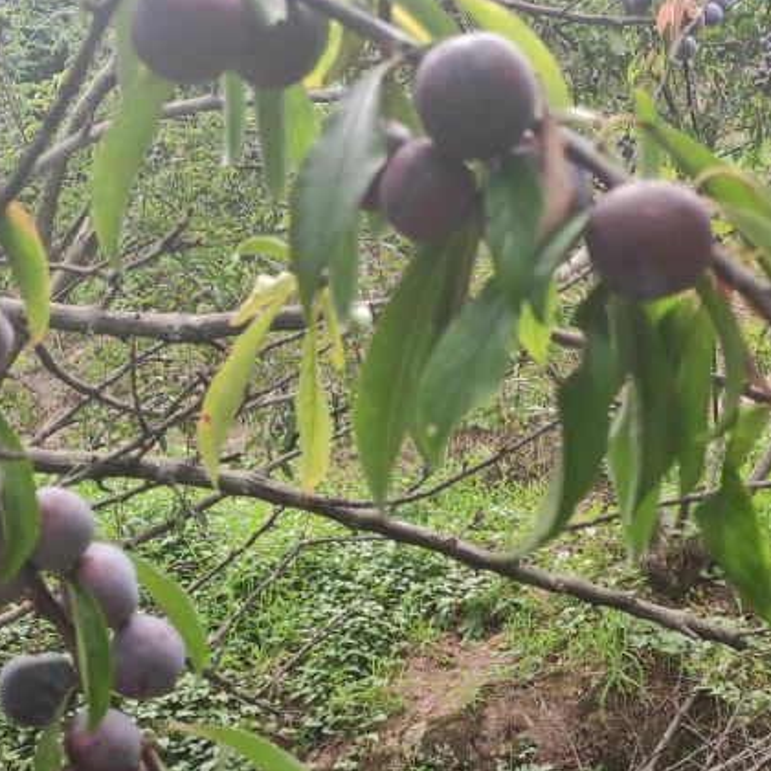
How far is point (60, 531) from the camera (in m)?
0.707
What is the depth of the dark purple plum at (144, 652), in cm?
76.5
